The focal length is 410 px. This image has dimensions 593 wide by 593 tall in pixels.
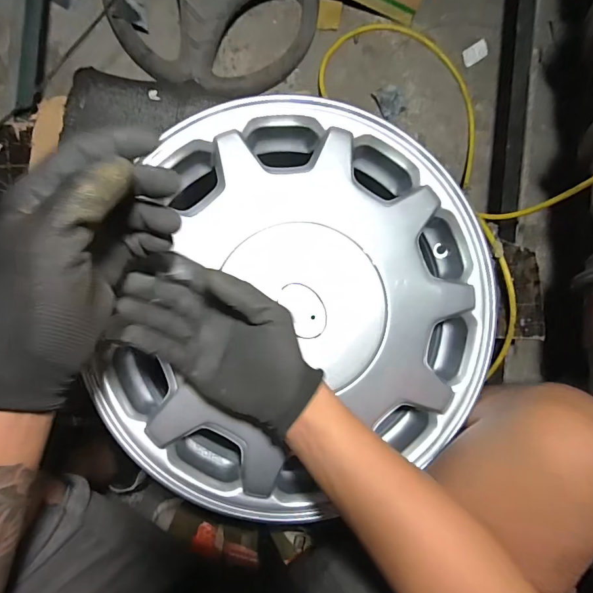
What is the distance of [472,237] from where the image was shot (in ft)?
1.478

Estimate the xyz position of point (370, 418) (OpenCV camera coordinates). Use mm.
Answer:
(76, 127, 413)

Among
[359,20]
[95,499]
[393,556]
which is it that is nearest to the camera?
[393,556]

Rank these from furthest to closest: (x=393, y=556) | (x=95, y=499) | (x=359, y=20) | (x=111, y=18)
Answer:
1. (x=359, y=20)
2. (x=111, y=18)
3. (x=95, y=499)
4. (x=393, y=556)

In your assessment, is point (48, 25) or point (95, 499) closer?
point (95, 499)

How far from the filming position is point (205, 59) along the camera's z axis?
0.795m

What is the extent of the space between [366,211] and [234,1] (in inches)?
24.16

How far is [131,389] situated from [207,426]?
0.296 ft

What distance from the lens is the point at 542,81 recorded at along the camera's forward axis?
94.7cm

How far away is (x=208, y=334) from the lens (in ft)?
1.112

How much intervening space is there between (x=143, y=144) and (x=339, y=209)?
224 mm

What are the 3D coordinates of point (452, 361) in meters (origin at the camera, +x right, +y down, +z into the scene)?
(0.178, 0.075, 0.462)

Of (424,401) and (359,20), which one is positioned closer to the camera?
(424,401)

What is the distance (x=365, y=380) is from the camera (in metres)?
0.414

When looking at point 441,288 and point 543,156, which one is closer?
point 441,288

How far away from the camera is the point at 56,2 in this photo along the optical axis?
0.790 m

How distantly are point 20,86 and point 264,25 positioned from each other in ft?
1.584

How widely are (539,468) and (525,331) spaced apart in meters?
0.434

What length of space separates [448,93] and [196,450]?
89.0 centimetres

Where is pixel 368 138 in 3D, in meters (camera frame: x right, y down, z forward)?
(0.075, -0.164, 0.437)

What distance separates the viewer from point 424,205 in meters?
0.438

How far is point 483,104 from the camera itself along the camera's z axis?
3.052ft

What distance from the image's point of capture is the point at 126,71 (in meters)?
0.811
